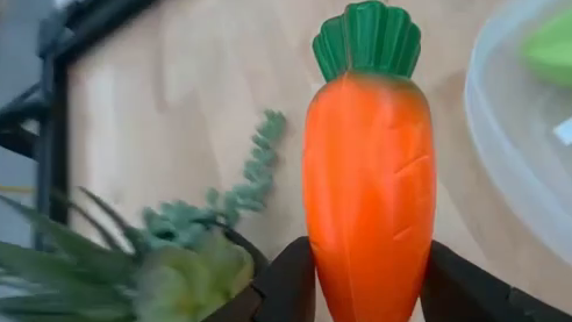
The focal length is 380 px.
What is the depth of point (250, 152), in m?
0.287
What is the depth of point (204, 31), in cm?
36.5
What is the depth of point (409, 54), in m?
0.106
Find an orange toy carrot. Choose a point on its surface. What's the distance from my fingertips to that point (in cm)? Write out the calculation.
Where the fingertips would meet: pixel (375, 260), depth ~ 11.0 cm
Orange toy carrot: pixel (369, 157), depth ~ 9.0 cm
Ahead = object depth - fingertip depth = 9.0 - 11.0 = -2.0 cm
Right of the fingertips ~ -0.3 cm
Down from the fingertips ~ -2.8 cm
Distance = sqrt(ahead**2 + right**2 + down**2) = sqrt((-2.0)**2 + (-0.3)**2 + (-2.8)**2) = 3.5 cm
